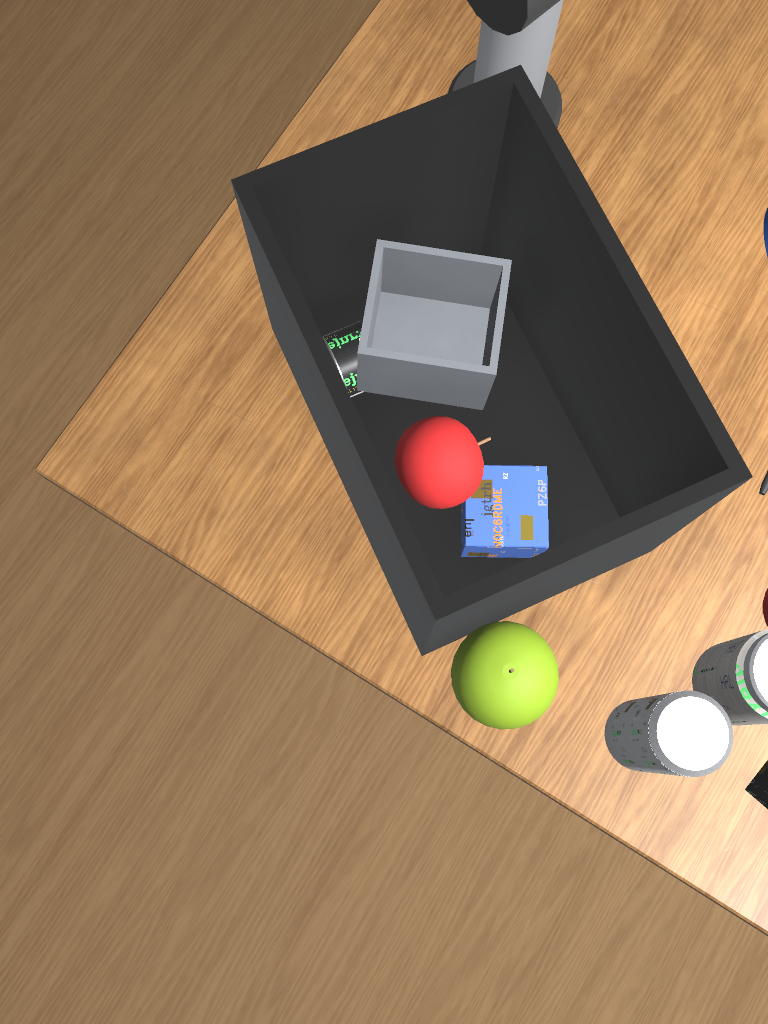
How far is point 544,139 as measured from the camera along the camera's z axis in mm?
602

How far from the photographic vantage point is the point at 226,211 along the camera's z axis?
0.834m

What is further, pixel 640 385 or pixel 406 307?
pixel 406 307

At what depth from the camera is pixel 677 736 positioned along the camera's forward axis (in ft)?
1.963

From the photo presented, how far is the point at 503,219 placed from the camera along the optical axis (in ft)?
2.408

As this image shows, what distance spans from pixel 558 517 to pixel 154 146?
1442 mm

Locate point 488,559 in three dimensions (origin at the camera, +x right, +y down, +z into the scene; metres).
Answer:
(0.083, 0.038, 0.758)

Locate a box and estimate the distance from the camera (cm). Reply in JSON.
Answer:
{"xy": [507, 513], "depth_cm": 72.2}

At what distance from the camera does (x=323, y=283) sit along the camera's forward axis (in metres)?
0.750

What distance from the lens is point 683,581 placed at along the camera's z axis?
0.757 m

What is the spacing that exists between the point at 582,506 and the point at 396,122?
328 millimetres

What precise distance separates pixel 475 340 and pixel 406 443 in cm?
11.6

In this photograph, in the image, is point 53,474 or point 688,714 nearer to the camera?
point 688,714

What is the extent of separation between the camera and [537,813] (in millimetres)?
1577

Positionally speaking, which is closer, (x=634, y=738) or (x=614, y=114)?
(x=634, y=738)

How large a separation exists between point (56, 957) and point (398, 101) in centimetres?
137.5

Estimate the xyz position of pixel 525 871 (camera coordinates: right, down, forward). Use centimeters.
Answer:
(22.9, 58.3, 155.6)

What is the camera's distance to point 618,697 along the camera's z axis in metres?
0.736
